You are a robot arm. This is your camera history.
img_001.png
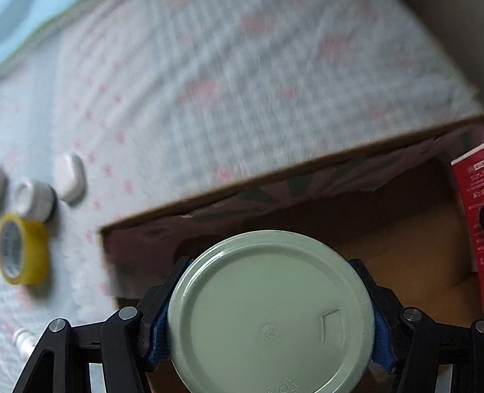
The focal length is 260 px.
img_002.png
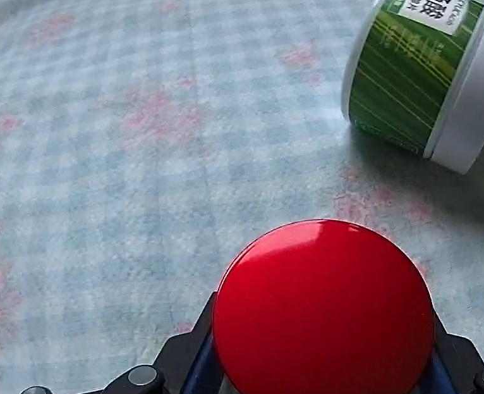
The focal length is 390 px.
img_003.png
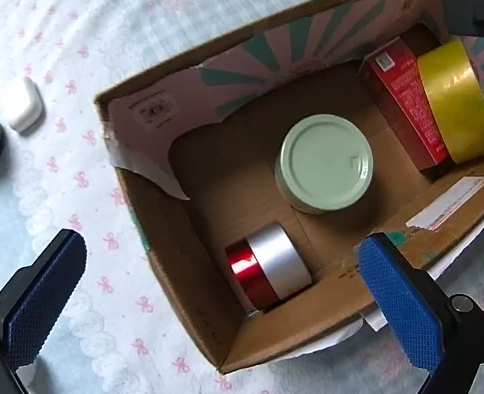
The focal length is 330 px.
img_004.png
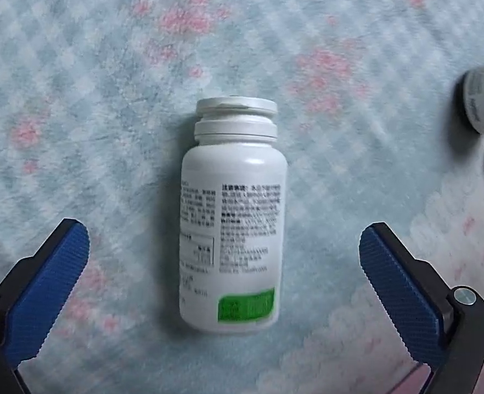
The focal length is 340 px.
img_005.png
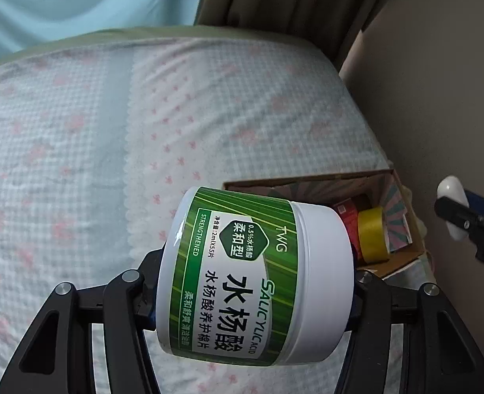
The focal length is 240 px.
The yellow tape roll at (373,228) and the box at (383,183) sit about 11.2 cm from each other.
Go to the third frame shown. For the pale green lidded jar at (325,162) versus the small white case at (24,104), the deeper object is the small white case.
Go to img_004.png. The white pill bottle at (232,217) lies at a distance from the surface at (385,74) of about 14.1 cm.
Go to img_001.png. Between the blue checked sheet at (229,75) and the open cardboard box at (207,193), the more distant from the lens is the blue checked sheet.
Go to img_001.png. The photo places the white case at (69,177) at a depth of 27.2 cm.
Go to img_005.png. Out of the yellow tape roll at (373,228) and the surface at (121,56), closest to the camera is the yellow tape roll at (373,228).
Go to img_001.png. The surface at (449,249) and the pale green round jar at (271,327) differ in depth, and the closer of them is the pale green round jar at (271,327).
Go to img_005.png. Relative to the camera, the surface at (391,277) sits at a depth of 39.4 cm.
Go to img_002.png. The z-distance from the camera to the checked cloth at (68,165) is 16.9 cm.
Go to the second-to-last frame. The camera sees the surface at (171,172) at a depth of 16.8 cm.
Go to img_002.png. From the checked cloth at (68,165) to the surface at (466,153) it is 16.8 cm.
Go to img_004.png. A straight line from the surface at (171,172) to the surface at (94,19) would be 9.1 cm long.
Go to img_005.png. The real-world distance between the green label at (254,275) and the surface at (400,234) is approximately 41.5 cm.
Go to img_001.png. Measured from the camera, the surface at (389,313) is 6.7 cm away.
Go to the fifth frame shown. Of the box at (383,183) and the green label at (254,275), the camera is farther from the box.
